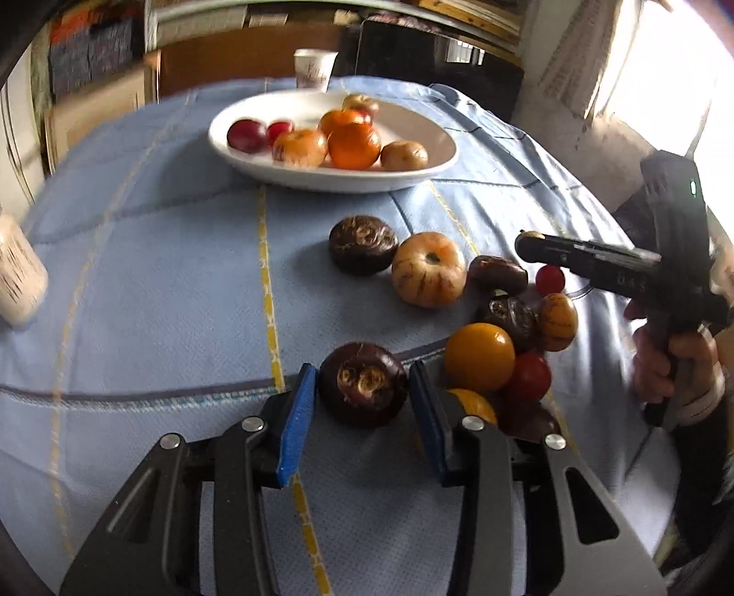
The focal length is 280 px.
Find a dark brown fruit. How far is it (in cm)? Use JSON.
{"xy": [363, 381], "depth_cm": 11.7}
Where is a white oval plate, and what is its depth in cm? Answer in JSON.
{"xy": [304, 106], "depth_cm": 30.3}
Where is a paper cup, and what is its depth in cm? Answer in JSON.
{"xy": [314, 65], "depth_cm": 33.5}
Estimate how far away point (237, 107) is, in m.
0.242
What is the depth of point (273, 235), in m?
0.183
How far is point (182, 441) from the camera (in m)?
0.062
